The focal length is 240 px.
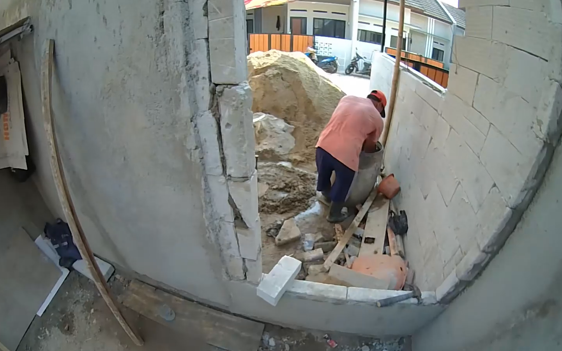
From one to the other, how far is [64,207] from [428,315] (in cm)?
182.4

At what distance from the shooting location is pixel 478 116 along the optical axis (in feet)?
2.988

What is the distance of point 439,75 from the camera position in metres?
3.934

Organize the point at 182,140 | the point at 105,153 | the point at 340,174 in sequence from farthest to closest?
the point at 340,174 > the point at 105,153 > the point at 182,140

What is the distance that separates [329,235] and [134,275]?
1.658m

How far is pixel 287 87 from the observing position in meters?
3.439

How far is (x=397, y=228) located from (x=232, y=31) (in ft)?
6.064

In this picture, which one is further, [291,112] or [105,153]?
[291,112]

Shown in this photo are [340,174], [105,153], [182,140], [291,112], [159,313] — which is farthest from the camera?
[291,112]

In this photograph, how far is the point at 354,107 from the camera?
1.688 metres

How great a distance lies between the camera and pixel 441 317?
85.7 centimetres

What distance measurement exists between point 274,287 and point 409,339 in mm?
1100

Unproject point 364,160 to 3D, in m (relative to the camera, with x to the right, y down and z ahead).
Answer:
(0.731, -0.135, 2.005)

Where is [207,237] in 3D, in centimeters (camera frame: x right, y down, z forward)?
(-28.6, 24.2, 88.3)

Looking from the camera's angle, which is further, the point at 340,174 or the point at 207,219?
the point at 340,174

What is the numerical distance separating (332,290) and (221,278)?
530 mm

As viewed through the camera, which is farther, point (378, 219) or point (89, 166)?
point (378, 219)

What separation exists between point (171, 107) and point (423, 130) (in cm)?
180.1

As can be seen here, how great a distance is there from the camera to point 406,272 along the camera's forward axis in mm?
1392

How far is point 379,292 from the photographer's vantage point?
38.59 inches

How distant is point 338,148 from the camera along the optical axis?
5.810 ft

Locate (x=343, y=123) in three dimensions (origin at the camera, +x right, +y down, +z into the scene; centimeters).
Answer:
(47.8, -39.4, 174.5)

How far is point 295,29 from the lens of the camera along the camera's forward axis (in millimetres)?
7834
